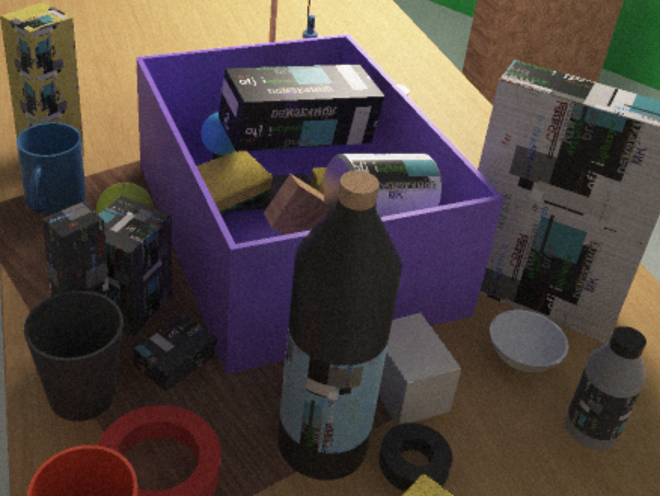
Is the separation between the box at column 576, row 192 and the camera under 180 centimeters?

Yes

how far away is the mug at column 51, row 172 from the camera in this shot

Roughly 103.6 centimeters

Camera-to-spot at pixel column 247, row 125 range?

Roughly 100.4 centimeters

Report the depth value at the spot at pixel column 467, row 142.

Roughly 131.0 centimeters

